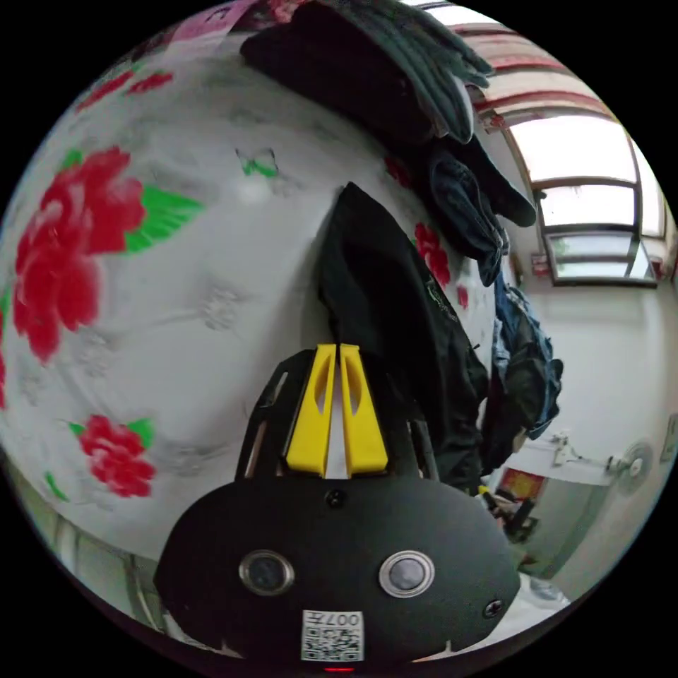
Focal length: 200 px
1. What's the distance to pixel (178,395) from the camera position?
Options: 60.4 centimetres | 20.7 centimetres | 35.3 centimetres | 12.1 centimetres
12.1 centimetres
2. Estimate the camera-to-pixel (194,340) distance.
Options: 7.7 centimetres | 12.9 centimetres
12.9 centimetres
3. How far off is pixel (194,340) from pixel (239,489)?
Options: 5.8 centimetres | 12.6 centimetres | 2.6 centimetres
12.6 centimetres
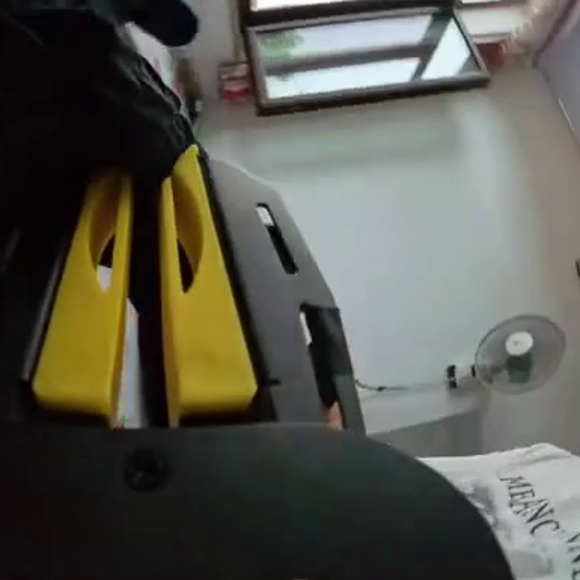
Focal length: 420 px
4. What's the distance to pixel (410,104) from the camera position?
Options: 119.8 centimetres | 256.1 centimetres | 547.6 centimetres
256.1 centimetres
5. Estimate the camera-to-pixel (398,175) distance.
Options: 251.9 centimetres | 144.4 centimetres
251.9 centimetres
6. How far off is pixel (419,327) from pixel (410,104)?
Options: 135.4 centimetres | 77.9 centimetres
135.4 centimetres
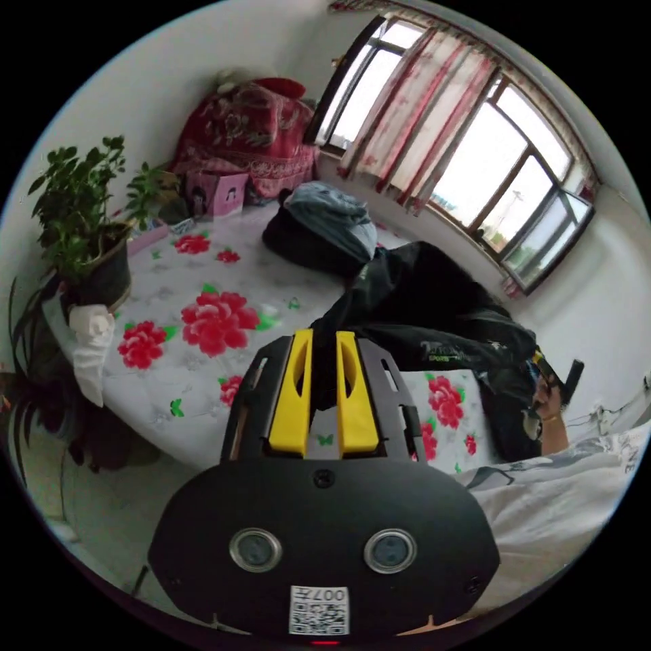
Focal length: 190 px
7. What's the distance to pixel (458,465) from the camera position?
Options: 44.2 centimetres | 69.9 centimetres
44.2 centimetres
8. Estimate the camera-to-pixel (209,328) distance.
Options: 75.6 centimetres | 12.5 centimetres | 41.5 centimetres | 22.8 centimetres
41.5 centimetres
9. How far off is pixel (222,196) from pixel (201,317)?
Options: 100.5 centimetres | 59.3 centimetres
59.3 centimetres
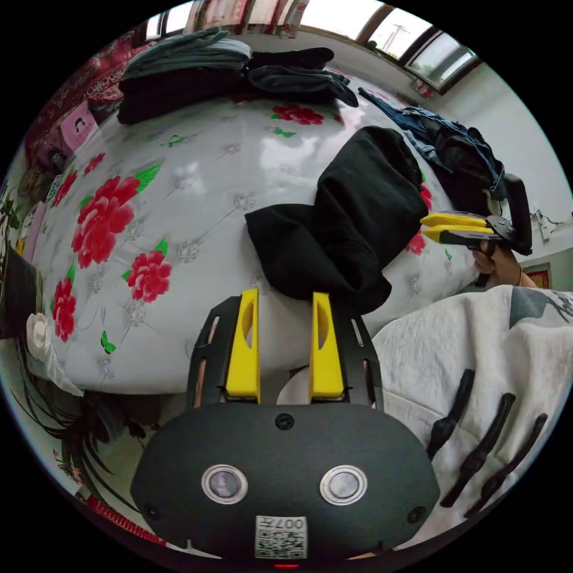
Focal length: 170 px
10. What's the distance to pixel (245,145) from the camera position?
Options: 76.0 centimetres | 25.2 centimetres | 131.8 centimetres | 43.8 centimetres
25.2 centimetres
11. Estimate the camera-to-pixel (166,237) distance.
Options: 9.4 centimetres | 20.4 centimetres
20.4 centimetres
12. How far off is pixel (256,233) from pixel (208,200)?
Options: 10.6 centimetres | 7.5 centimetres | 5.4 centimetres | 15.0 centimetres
10.6 centimetres
